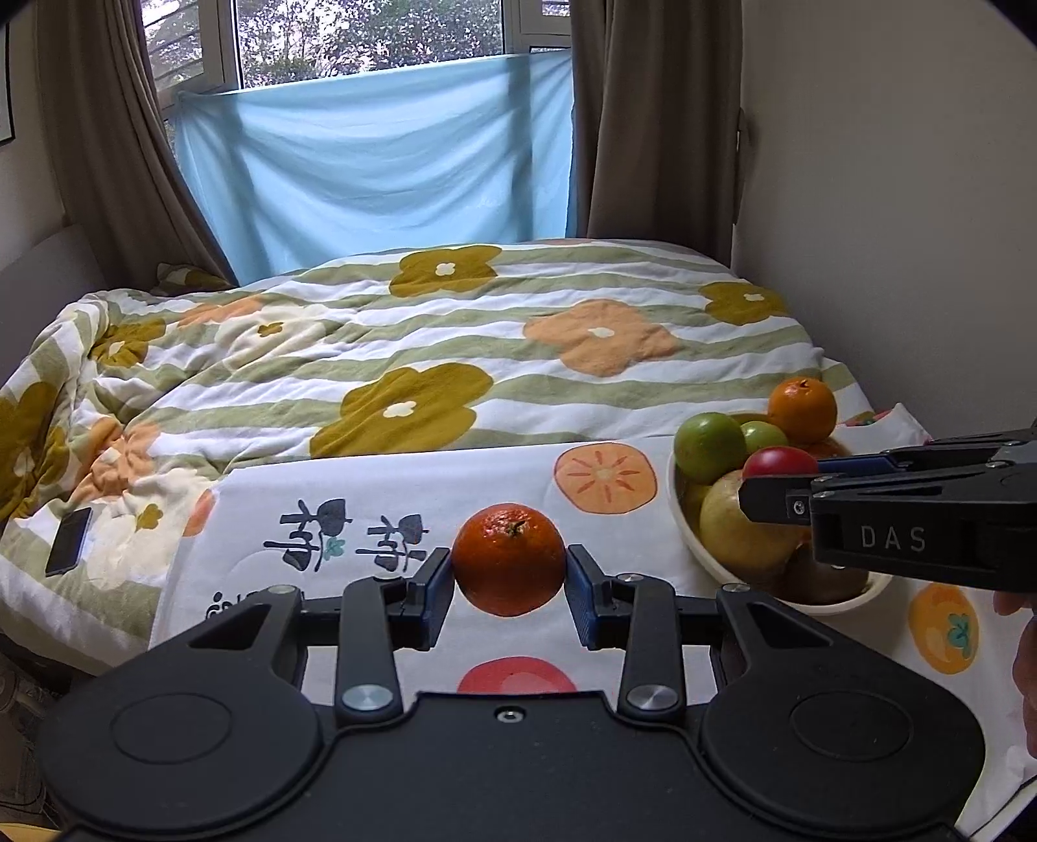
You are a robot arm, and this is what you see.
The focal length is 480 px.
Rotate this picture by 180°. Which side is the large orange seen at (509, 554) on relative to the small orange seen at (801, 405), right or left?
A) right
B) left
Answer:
A) right
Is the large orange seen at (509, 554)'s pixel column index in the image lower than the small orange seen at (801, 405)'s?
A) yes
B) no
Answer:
A) yes
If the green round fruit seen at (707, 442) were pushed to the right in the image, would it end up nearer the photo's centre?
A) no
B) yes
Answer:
A) no
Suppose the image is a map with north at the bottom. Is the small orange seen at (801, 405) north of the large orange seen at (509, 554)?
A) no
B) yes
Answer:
A) no
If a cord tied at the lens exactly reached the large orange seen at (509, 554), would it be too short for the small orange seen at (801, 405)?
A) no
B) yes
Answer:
B) yes
